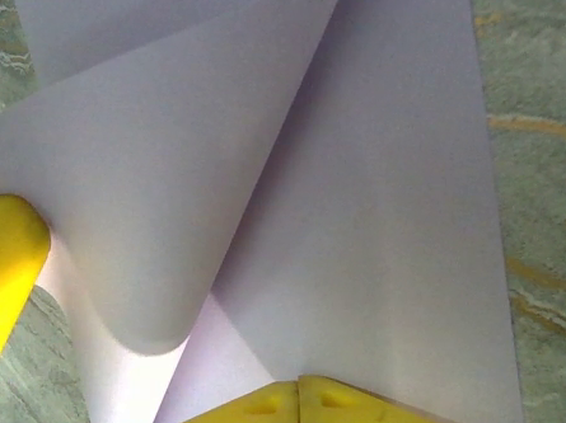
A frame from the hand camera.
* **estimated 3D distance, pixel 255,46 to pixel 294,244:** 3 cm.
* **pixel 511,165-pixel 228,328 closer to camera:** Pixel 511,165.
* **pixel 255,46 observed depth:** 8 cm.
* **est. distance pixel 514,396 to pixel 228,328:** 6 cm.
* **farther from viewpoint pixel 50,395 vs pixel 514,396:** Pixel 50,395.
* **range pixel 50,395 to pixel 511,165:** 17 cm.
